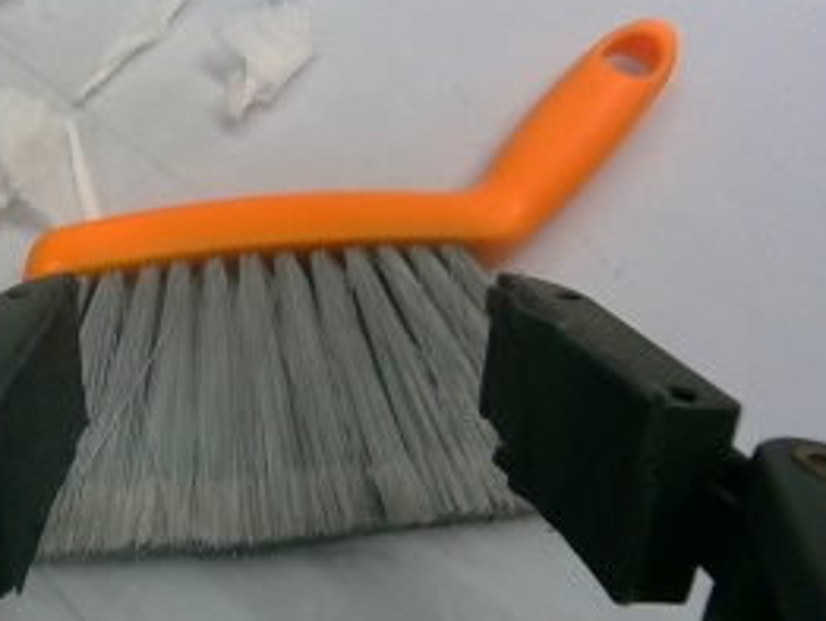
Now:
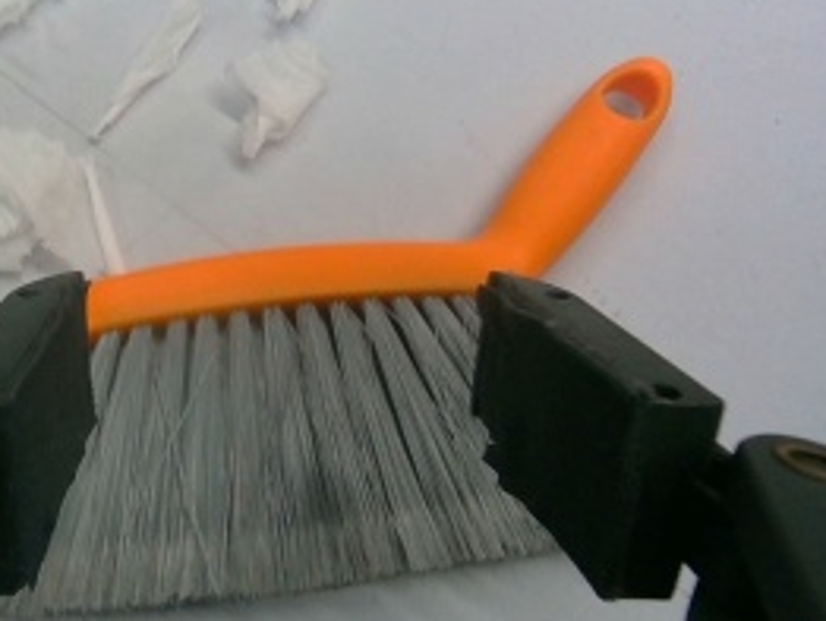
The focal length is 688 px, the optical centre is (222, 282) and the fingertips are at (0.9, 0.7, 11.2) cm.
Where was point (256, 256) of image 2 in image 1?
[235, 204]
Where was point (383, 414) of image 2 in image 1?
[363, 362]
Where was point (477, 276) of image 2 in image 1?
[467, 226]
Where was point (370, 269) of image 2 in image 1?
[355, 218]
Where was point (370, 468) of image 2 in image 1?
[348, 416]
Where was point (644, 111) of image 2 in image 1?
[648, 70]
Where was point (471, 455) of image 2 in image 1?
[456, 404]
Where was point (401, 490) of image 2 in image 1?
[382, 439]
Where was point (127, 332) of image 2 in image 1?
[97, 277]
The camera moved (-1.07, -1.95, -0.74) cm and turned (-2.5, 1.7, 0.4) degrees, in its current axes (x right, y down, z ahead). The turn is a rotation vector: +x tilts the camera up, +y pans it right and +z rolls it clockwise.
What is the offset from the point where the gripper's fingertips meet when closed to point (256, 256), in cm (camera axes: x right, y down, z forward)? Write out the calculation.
Same point in image 1: (235, 204)
Lens distortion: small
Corrected for the turn = (235, 204) rotated by (2.5, -1.7, -0.4) degrees = (214, 173)
Disparity in y = 173 - 256 = -83 px
Pixels from centre = 173 - 282 = -109 px
Depth = (focal length * move down - pixels from centre * move ahead) / disparity = (688 * (-1.95) - (-109) * (-0.74)) / (-83) = (-1341.6 - 80.66) / (-83) = -1422.26 / (-83) = 17.1 cm
Right of the camera = (x - centre x) * depth / focal length = (256 - 222) * 17.1 / 688 = 0.8 cm
Down from the camera = (y - centre y) * depth / focal length = (256 - 282) * 17.1 / 688 = -0.6 cm
Offset = (right, down, depth) - fingertips = (0.8, -0.6, 17.1) - (0.9, 0.7, 11.2) = (-0.1, -1.3, 5.9) cm
If I closed now, would that point be between the fingertips? no
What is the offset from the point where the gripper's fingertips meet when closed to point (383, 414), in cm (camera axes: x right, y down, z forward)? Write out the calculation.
Same point in image 1: (363, 362)
Lens distortion: small
Corrected for the turn = (363, 362) rotated by (2.5, -1.7, -0.4) degrees = (342, 330)
Disparity in y = 330 - 414 = -84 px
Pixels from centre = 330 - 282 = 48 px
Depth = (focal length * move down - pixels from centre * move ahead) / disparity = (688 * (-1.95) - 48 * (-0.74)) / (-84) = (-1341.6 - (-35.52)) / (-84) = -1306.08 / (-84) = 15.5 cm
Right of the camera = (x - centre x) * depth / focal length = (383 - 222) * 15.5 / 688 = 3.6 cm
Down from the camera = (y - centre y) * depth / focal length = (414 - 282) * 15.5 / 688 = 3.0 cm
Offset = (right, down, depth) - fingertips = (3.6, 3.0, 15.5) - (0.9, 0.7, 11.2) = (2.7, 2.3, 4.3) cm
If I closed now, would that point be between the fingertips? no
